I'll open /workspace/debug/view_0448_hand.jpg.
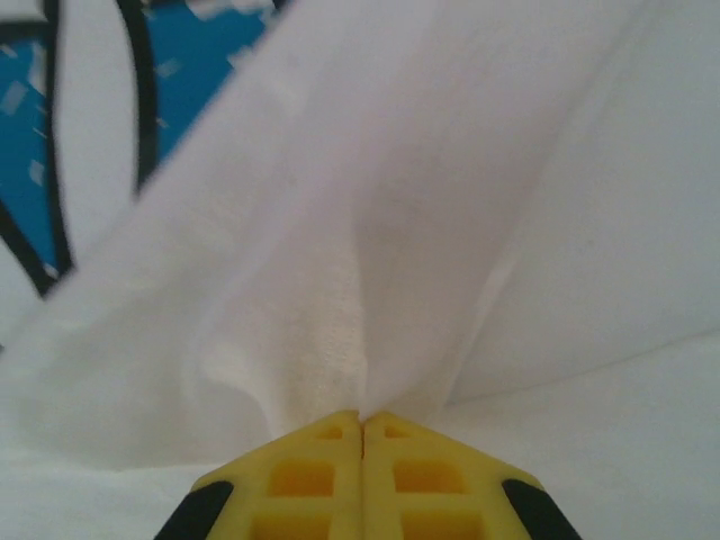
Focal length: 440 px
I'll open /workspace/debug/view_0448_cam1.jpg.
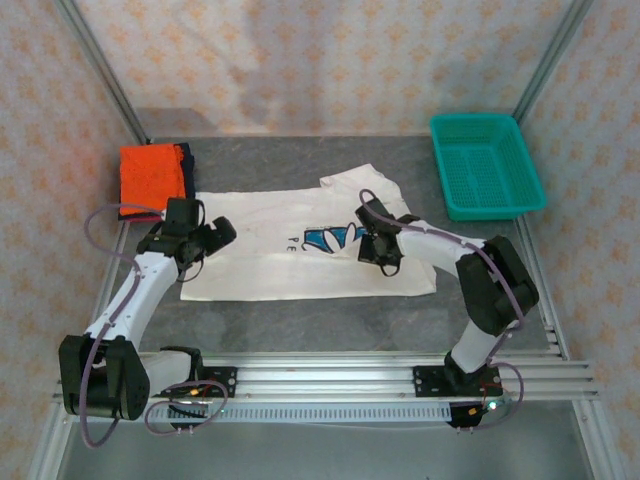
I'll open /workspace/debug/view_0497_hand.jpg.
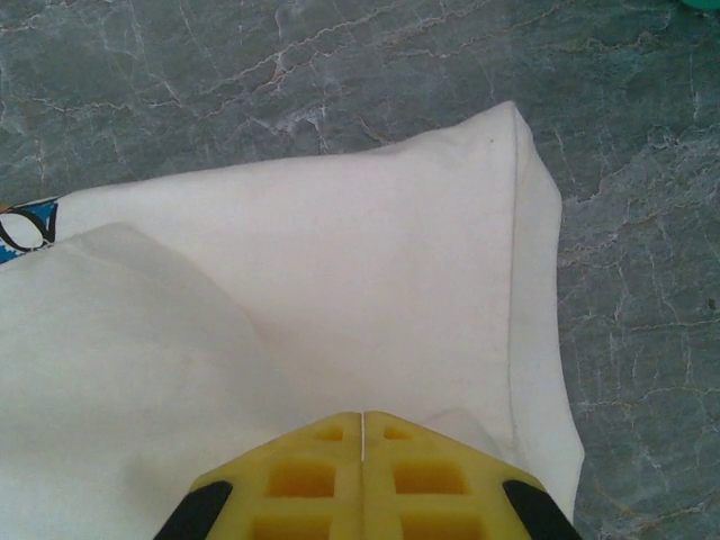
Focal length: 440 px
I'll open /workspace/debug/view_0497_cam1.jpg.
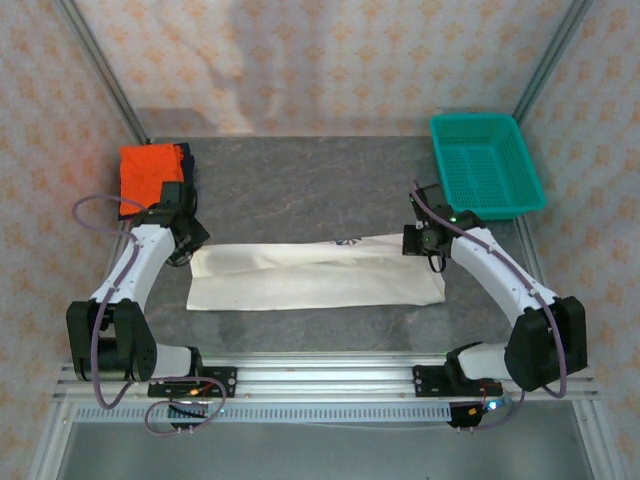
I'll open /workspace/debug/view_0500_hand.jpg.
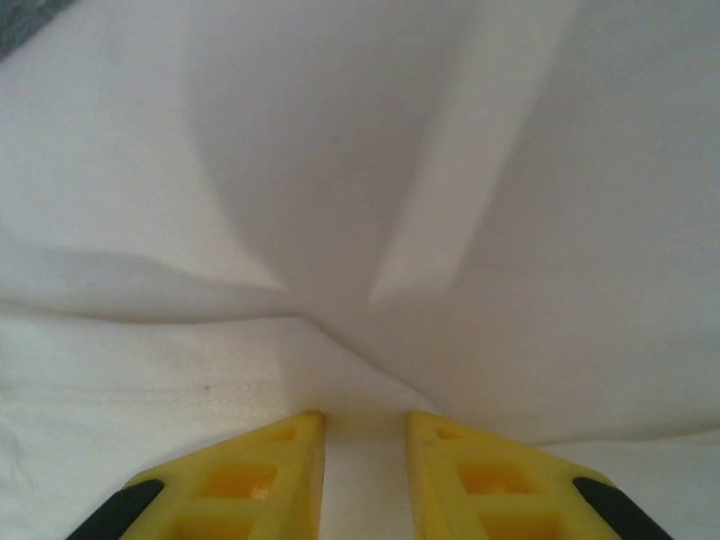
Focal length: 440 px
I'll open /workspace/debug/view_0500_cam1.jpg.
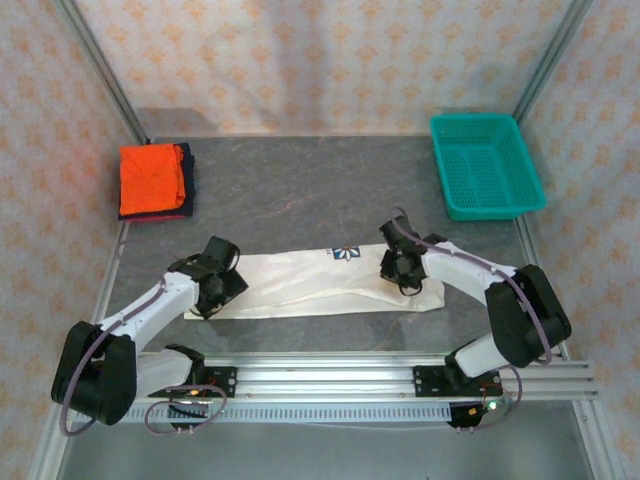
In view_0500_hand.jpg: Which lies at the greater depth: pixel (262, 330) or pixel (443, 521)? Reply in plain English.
Pixel (262, 330) is further.
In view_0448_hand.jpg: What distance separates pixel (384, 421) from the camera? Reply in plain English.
Depth: 8.4 cm.
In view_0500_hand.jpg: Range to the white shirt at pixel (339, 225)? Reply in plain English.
Somewhere near 10.1 cm.
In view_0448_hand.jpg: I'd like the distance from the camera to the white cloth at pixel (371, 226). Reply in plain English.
The camera is 10.3 cm from the white cloth at pixel (371, 226).
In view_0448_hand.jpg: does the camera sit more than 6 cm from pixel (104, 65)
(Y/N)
Y
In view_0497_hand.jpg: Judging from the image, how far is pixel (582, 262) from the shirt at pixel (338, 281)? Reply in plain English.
Straight line: 11.1 cm.
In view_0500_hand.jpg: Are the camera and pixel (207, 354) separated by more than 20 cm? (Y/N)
N
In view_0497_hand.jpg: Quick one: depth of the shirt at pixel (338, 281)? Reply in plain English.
Depth: 18.5 cm.
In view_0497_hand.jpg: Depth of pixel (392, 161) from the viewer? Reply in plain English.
Somewhere near 18.4 cm.
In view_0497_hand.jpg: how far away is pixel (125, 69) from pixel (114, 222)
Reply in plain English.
The distance is about 8.1 cm.
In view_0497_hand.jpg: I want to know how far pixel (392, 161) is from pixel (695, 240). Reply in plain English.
14.2 cm or so.
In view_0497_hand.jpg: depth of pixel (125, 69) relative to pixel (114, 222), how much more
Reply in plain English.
2.8 cm, approximately.
